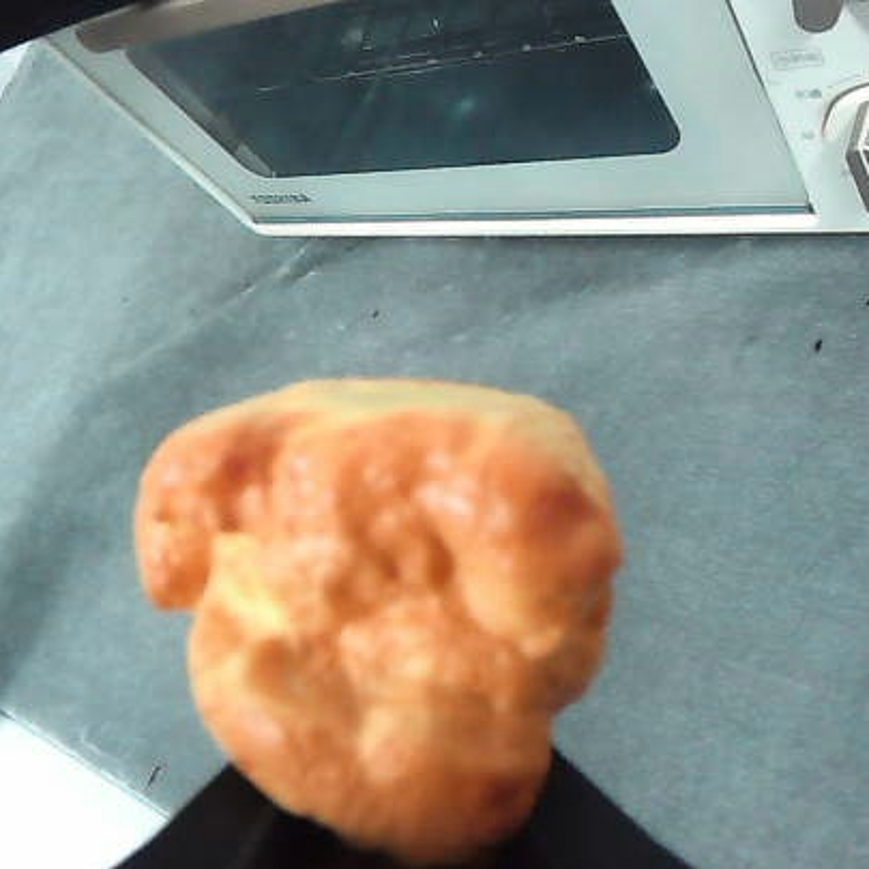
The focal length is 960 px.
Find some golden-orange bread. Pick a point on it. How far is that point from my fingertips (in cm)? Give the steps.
Where the fingertips would meet: at (400, 727), depth ~ 12.3 cm
Golden-orange bread: at (391, 552), depth ~ 8.2 cm
Ahead = object depth - fingertip depth = 8.2 - 12.3 = -4.1 cm
Right of the fingertips ~ -0.1 cm
Down from the fingertips ~ -2.5 cm
Total distance = sqrt(ahead**2 + right**2 + down**2) = sqrt((-4.1)**2 + (-0.1)**2 + (-2.5)**2) = 4.8 cm
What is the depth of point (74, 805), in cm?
47.4
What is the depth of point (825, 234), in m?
0.363
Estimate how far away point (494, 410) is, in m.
0.088
